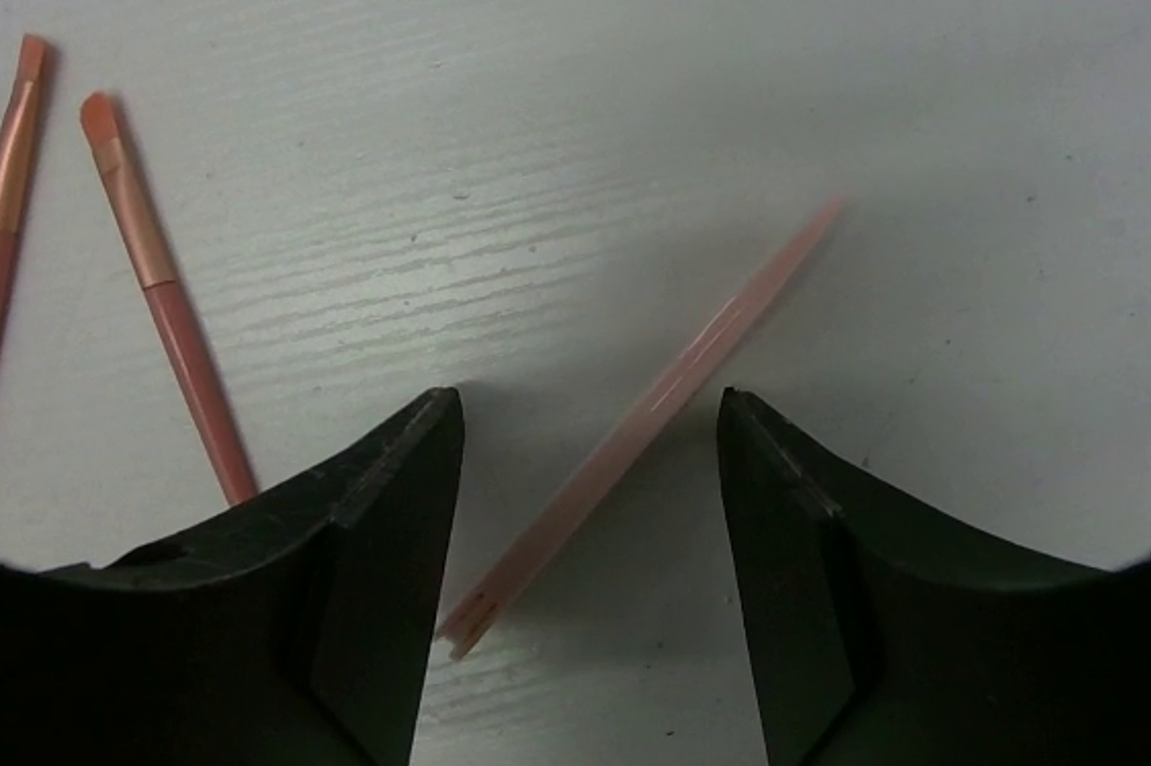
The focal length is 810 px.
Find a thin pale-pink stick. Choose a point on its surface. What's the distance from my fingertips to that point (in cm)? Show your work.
Where the fingertips would meet: pixel (587, 410), depth ≈ 14.9 cm
Thin pale-pink stick: pixel (648, 416), depth ≈ 15.1 cm
Ahead = object depth − fingertip depth = 15.1 − 14.9 = 0.2 cm
Right of the fingertips ≈ 1.1 cm
Down from the fingertips ≈ 0.1 cm
Distance = √(ahead² + right² + down²) = √(0.2² + 1.1² + 0.1²) = 1.1 cm
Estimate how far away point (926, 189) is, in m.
0.15
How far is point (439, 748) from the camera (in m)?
0.15
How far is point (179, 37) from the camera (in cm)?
15.4
